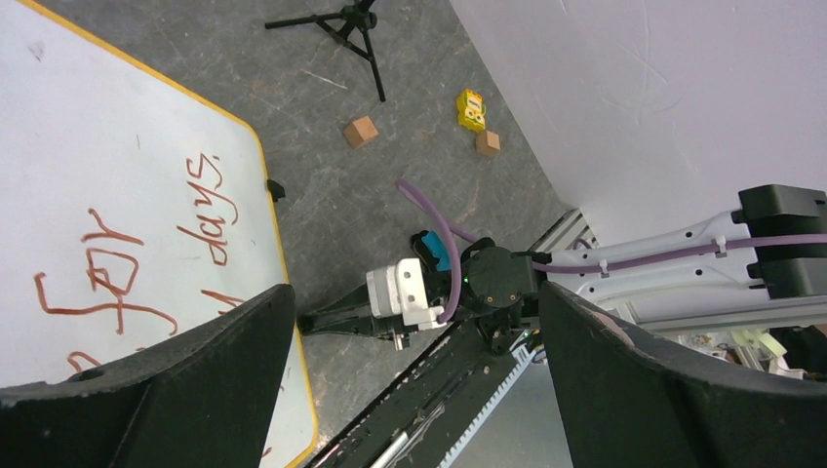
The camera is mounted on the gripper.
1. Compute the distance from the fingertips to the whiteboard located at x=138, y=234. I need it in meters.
0.213
